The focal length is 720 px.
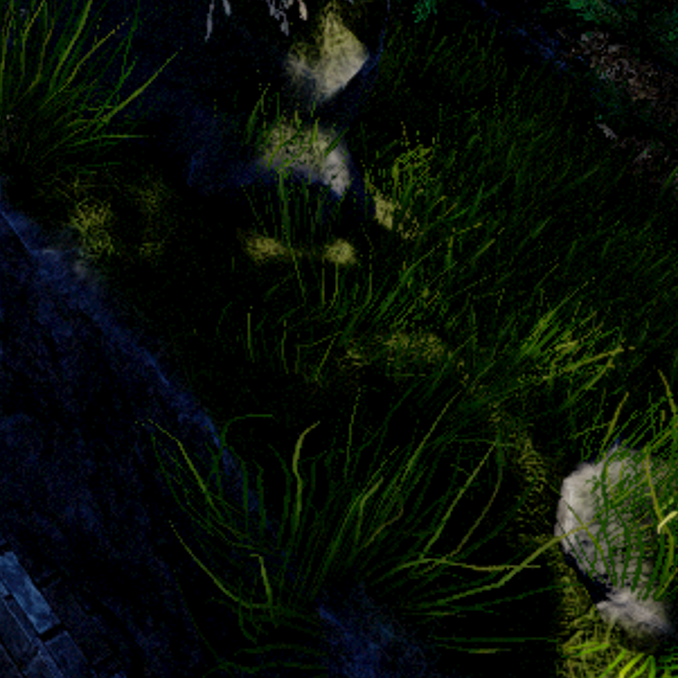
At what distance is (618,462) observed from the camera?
3.05m

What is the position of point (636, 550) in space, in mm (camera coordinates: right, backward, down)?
(1149, -2761, 820)

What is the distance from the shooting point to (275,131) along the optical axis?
367cm

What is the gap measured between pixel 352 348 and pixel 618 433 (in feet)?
3.80

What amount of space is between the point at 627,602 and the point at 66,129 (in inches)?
115

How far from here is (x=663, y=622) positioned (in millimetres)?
2619

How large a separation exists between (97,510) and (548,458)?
186cm

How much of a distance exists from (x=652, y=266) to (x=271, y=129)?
8.43 ft

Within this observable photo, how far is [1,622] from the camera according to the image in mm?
2568

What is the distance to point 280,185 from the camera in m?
3.36

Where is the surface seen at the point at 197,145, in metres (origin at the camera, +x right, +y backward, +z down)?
(-0.70, -3.57, -0.95)

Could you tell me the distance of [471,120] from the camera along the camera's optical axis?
5.38 metres

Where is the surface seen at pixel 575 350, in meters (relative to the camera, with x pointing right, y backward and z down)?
(1.06, -3.24, 0.05)

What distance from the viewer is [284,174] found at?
11.5 ft

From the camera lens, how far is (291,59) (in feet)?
12.6

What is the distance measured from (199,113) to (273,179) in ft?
1.72

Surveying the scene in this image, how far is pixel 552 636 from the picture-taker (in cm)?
251
